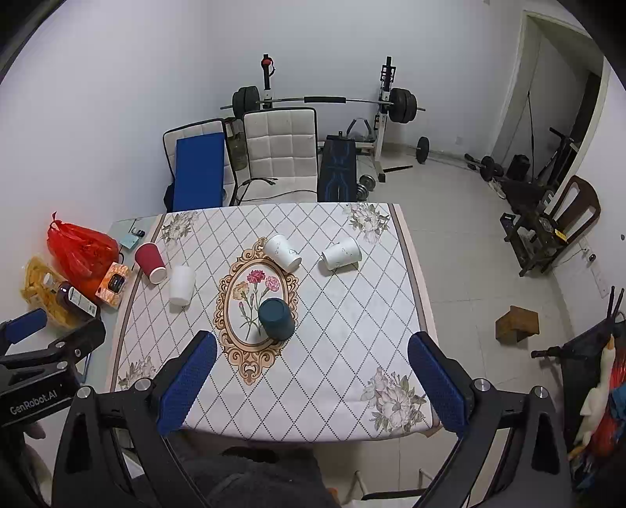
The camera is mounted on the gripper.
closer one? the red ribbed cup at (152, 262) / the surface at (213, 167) the red ribbed cup at (152, 262)
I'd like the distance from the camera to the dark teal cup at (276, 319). roughly 0.460 meters
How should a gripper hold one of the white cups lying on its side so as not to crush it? Gently, with a light grip around its sides
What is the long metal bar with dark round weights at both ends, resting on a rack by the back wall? A barbell
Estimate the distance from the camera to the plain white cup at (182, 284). roughly 0.560 meters
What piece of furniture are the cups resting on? A table with a patterned cloth
